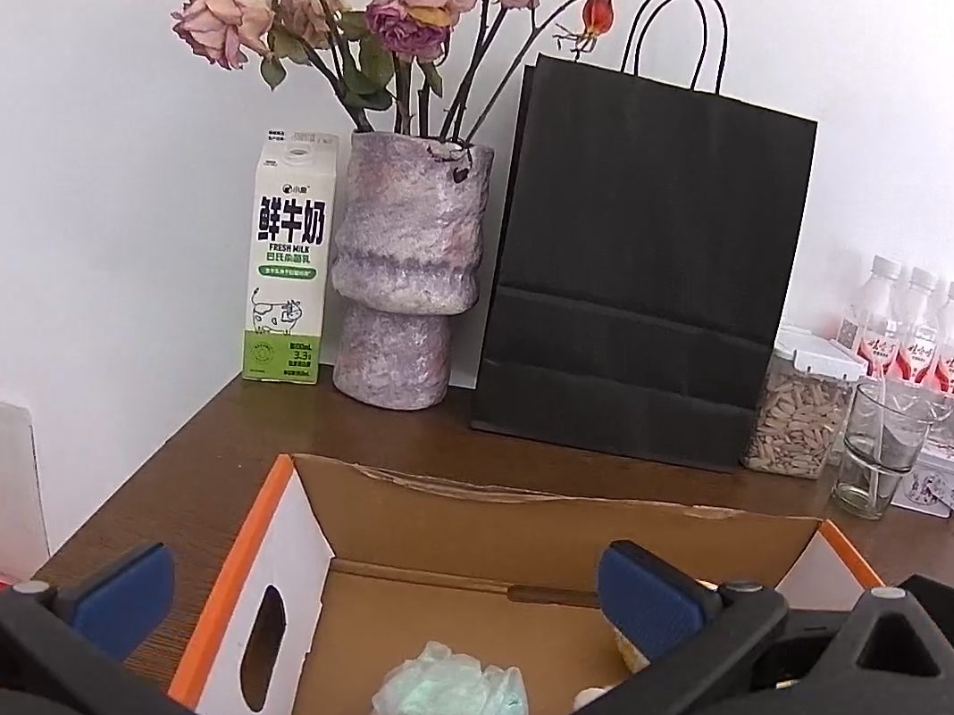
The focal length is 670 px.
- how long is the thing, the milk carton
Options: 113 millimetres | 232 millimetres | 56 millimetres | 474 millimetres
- 232 millimetres
